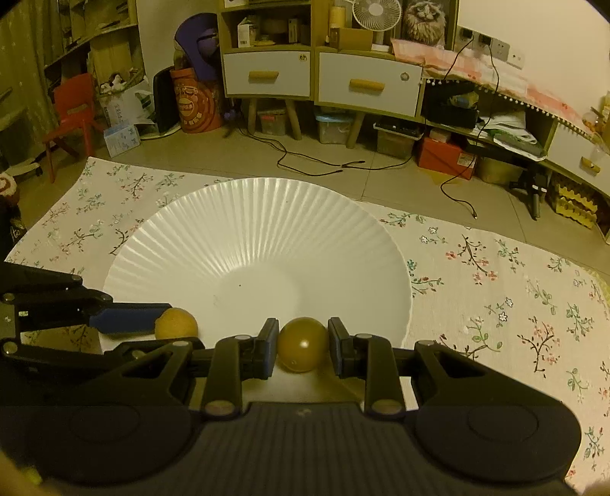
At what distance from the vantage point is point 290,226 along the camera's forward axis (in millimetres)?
234

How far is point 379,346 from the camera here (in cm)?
9.4

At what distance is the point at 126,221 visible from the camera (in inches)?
10.68

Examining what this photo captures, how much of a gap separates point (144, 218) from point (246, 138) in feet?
3.29

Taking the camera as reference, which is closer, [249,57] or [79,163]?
[249,57]

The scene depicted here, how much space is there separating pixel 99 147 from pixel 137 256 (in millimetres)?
1595

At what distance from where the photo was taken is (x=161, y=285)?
193 mm

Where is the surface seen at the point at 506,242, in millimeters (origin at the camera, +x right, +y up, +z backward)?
(215, 18, -243)

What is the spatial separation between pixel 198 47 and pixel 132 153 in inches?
23.92

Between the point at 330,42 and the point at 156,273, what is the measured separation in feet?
3.34

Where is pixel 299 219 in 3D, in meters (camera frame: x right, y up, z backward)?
(-0.003, 0.033, -0.233)

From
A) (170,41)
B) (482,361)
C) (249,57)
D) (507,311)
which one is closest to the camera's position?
(482,361)

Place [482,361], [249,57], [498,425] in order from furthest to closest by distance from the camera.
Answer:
[249,57] > [482,361] > [498,425]

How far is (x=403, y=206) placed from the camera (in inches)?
32.76

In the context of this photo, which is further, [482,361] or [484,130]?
[484,130]

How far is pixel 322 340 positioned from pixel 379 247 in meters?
0.09

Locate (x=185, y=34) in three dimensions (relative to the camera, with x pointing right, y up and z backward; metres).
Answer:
(-0.502, 0.962, -0.843)

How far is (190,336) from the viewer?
143mm

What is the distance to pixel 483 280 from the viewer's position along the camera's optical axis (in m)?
0.21

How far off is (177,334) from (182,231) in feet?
0.34

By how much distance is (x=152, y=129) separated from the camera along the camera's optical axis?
123.3 cm

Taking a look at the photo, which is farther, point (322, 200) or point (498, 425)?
point (322, 200)

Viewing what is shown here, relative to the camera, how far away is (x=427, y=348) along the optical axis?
0.284 feet
